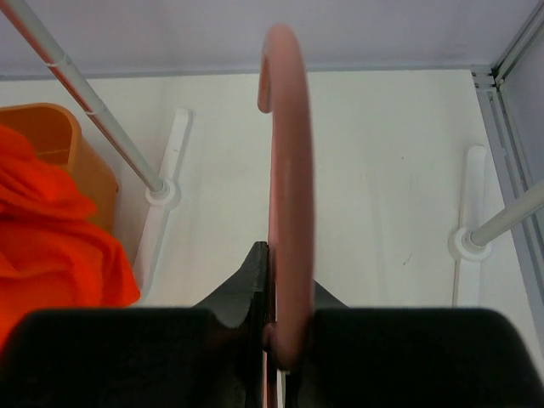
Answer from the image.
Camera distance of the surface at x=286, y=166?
0.066 m
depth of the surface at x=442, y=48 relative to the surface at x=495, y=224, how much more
0.235 m
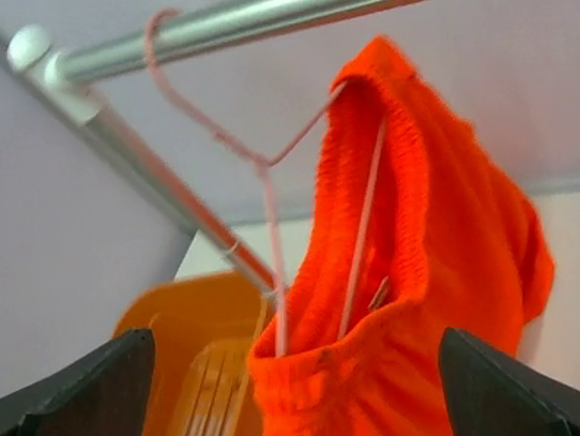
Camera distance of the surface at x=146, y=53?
0.293 m
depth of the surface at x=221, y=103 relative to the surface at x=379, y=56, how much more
0.414 m
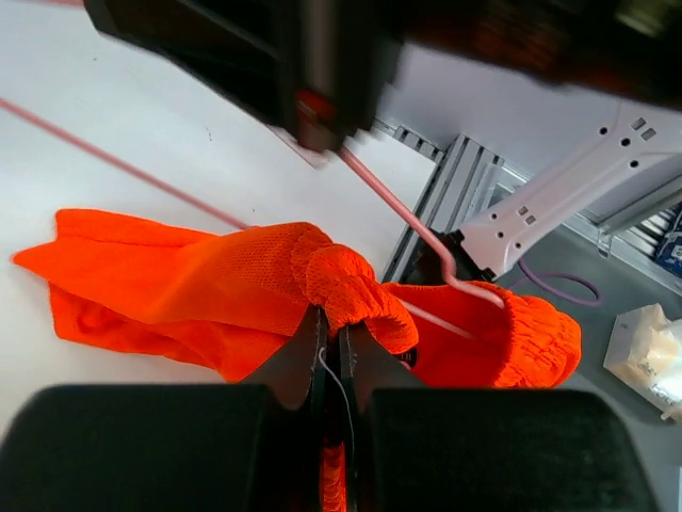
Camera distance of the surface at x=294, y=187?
0.572 m
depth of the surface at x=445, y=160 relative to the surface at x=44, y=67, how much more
0.141 m
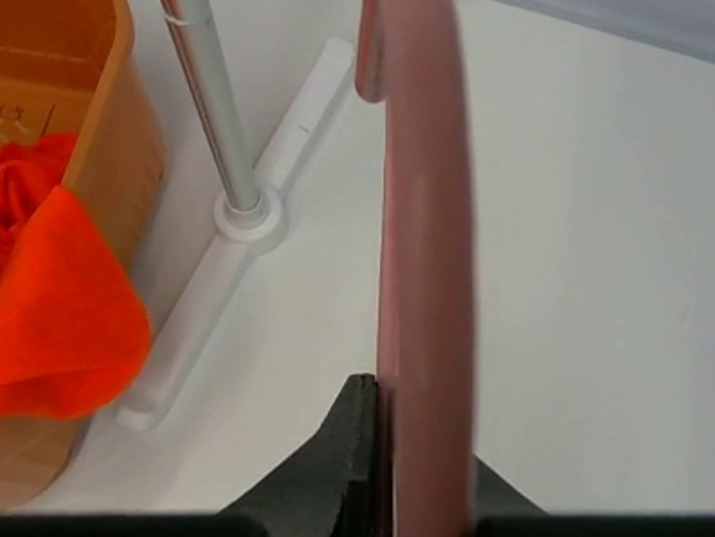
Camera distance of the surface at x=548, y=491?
0.501 m
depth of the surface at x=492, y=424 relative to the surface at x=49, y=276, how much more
0.123 m
